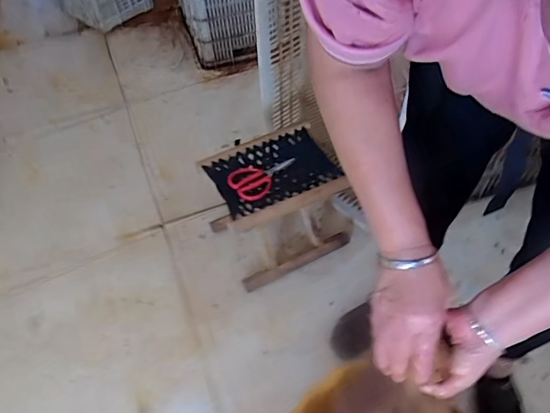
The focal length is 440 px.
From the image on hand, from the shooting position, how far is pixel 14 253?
1.231 m

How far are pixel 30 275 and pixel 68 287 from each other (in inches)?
5.01

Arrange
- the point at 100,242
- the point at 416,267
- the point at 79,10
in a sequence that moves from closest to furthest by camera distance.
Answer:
the point at 416,267 < the point at 100,242 < the point at 79,10

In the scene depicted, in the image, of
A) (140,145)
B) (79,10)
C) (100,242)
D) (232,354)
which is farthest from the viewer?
(79,10)

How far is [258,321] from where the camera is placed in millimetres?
1061

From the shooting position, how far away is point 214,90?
5.461 ft

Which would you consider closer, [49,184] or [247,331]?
[247,331]

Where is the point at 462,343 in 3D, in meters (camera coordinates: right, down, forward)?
(0.206, 0.150, 0.487)

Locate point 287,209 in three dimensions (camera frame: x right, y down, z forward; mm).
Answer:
(27, 7, 943)

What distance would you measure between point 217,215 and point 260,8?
551 millimetres

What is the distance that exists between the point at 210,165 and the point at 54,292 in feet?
1.802

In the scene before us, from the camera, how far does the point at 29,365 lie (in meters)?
1.053

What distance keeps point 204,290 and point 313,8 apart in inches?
35.09

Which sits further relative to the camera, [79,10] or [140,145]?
[79,10]

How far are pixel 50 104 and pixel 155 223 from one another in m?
0.697

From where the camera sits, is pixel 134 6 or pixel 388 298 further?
pixel 134 6

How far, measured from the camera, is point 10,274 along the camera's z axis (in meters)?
1.202

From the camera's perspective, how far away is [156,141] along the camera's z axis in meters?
1.459

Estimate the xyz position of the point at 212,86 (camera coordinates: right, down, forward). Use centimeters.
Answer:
(-23.6, -45.6, 168.2)

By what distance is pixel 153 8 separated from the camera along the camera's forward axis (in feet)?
6.721

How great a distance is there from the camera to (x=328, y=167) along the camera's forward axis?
3.338ft

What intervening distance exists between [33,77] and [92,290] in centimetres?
96.7

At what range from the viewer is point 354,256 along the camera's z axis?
114.1 centimetres
